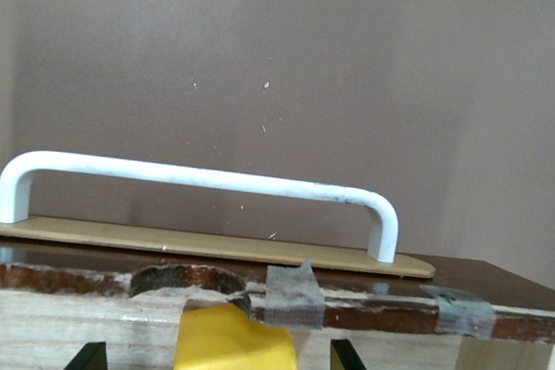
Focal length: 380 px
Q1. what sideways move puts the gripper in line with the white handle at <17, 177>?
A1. 78 mm left.

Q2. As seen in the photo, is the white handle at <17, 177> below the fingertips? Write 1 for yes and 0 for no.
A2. 0.

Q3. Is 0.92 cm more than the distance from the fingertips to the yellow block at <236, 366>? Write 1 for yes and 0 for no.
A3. 0

